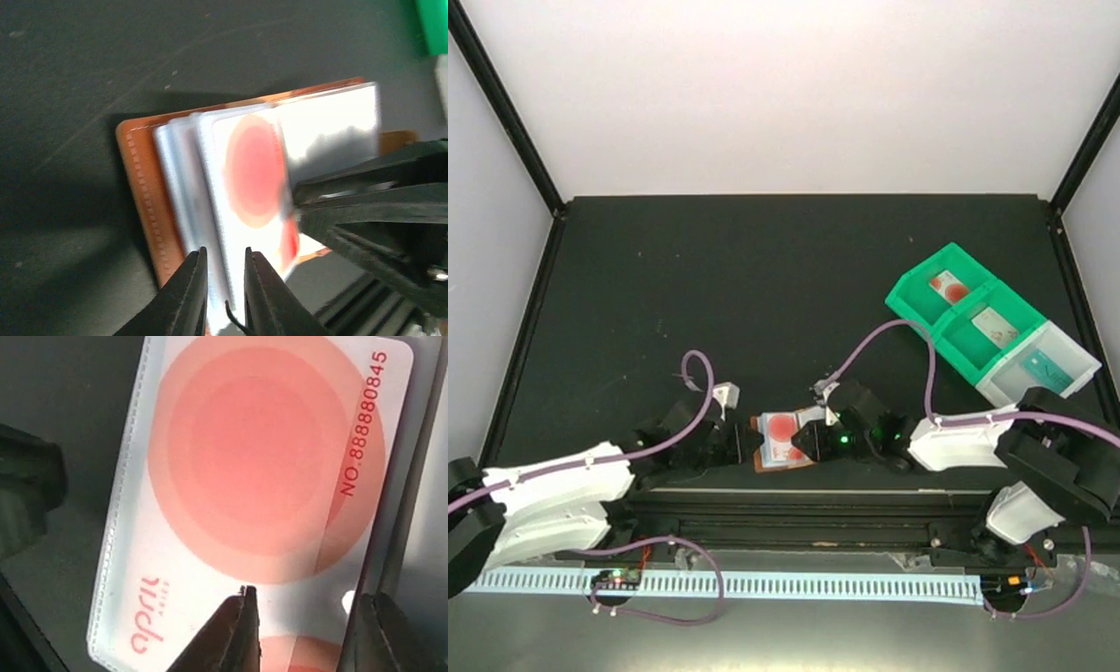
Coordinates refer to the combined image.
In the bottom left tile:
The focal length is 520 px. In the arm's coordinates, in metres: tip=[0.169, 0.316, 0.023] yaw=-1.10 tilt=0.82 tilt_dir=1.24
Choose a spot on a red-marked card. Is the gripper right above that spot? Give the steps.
Red-marked card: pixel (272, 466)
Going straight down, the gripper lands at: (328, 615)
Error right in the picture ≈ -0.009 m
Error up in the picture ≈ 0.029 m
Picture right, in the arm's axes = (cos(yaw), sin(yaw)) = (cos(-1.10), sin(-1.10)) = (0.454, -0.891)
Picture up, in the arm's axes = (-sin(yaw), cos(yaw)) = (0.891, 0.454)
Move = error right * picture right + error up * picture up = -0.009 * (0.454, -0.891) + 0.029 * (0.891, 0.454) = (0.022, 0.021) m
New position = tip + move = (0.169, 0.316) + (0.022, 0.021) = (0.191, 0.337) m
Length of the move = sqrt(0.022^2 + 0.021^2) = 0.030 m
Lined up (within 0.02 m)? 0.030 >= 0.02, so no
